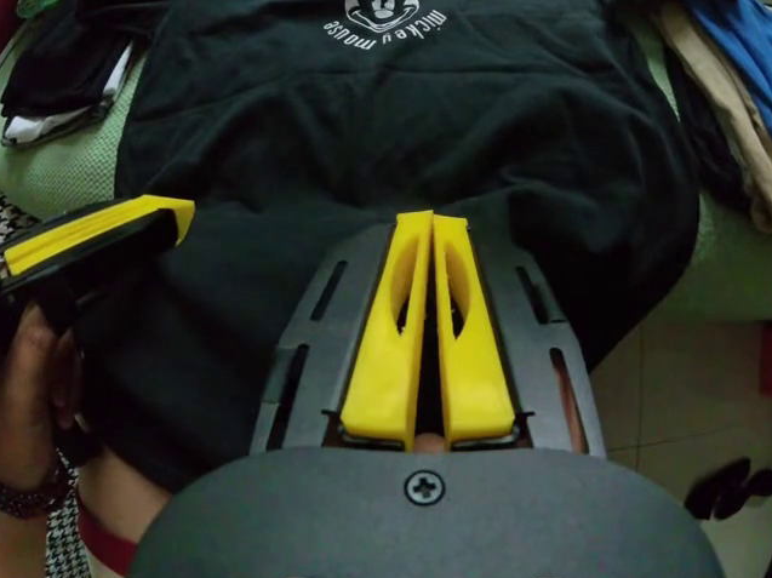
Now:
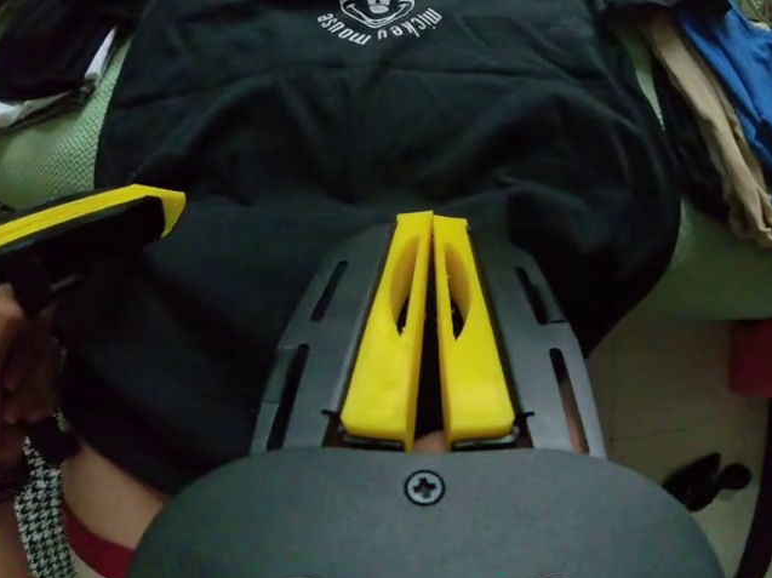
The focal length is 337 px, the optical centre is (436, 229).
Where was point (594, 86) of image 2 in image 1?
[604, 79]
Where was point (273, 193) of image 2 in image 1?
[281, 198]
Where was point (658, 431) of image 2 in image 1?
[686, 437]
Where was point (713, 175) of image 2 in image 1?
[732, 166]
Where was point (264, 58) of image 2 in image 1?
[273, 68]
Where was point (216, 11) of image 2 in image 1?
[226, 25]
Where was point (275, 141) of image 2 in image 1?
[283, 147]
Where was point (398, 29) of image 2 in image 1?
[402, 32]
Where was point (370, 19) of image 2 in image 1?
[375, 25]
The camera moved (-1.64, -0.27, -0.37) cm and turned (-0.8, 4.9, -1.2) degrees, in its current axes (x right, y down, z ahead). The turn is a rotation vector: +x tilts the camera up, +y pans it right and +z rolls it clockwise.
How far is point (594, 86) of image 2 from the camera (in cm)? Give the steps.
In image 1: (604, 79)
Lens distortion: too large to triangulate
Depth ≈ 28.1 cm
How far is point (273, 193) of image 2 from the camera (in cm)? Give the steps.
In image 1: (281, 198)
Lens distortion: too large to triangulate
Depth ≈ 23.3 cm
